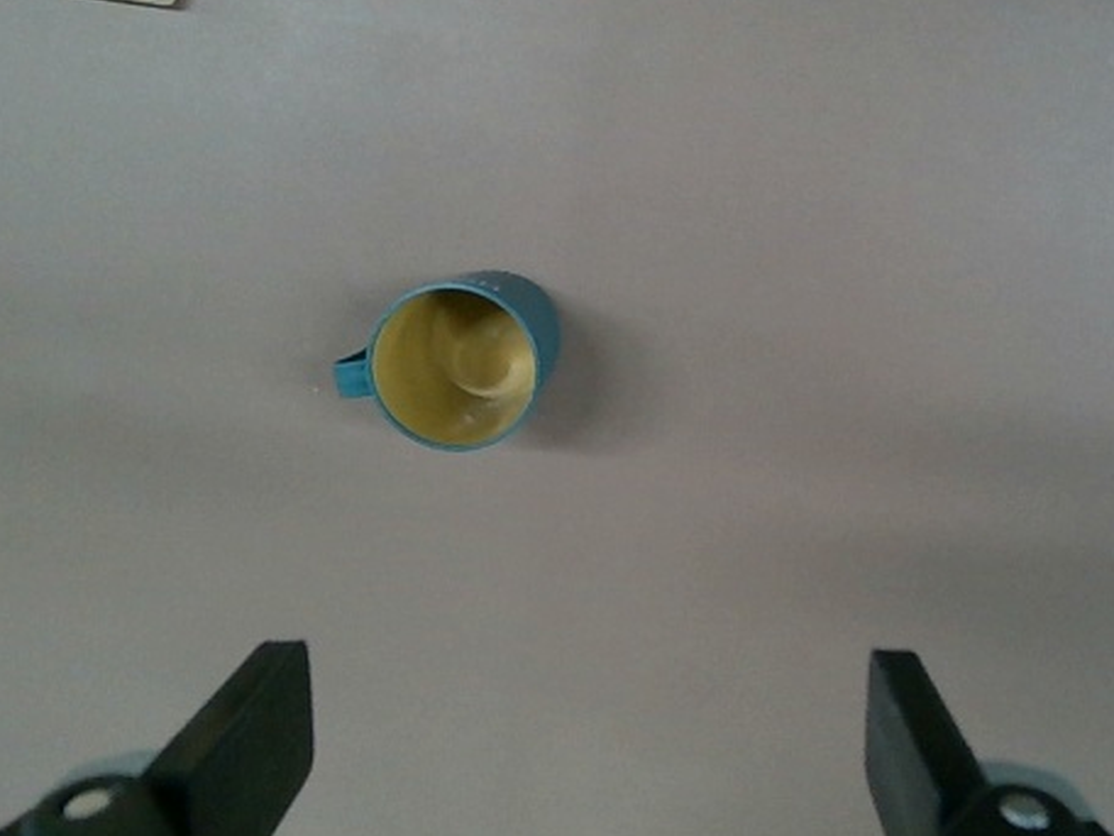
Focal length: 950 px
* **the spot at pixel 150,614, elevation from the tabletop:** 0 cm
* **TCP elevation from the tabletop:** 38 cm
